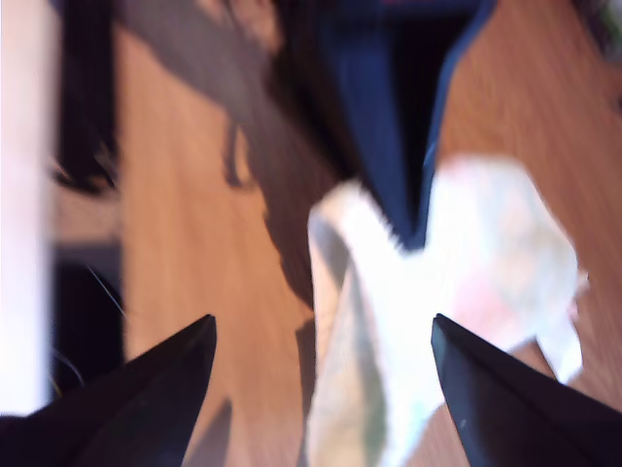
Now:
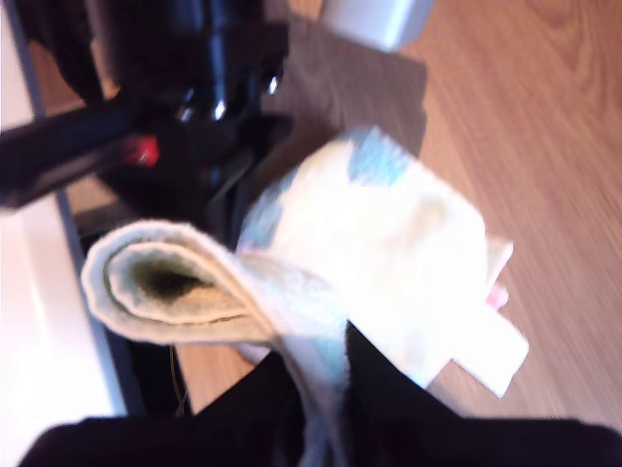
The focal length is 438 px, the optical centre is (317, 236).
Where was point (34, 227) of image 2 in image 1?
[32, 193]
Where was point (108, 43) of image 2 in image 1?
moved
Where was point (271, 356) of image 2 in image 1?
on the gripper
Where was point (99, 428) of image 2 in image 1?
on the gripper
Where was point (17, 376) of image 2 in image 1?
out of view
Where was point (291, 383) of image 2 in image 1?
on the gripper
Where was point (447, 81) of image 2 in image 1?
hidden
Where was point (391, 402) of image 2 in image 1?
on the gripper
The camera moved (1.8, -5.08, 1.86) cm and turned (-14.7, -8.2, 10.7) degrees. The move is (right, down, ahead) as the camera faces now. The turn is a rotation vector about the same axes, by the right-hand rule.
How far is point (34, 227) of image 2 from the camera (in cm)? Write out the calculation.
In image 1: (32, 193)
Lens distortion: small
Without the rotation = (32, 193) rotated by (14.7, 8.2, -10.7) degrees = (91, 130)
Disparity in y = 130 - 227 = -97 px
Pixels from centre = 130 - 236 = -106 px
Depth = (focal length · move down - pixels from centre · move ahead) / disparity = (438 · (-5.08) - (-106) · 1.86) / (-97) = (-2225.04 - (-197.16)) / (-97) = -2027.88 / (-97) = 20.9 cm
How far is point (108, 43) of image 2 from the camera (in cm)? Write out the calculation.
In image 1: it moved, so can't triangulate
Depth by eye ≈ 13.6 cm
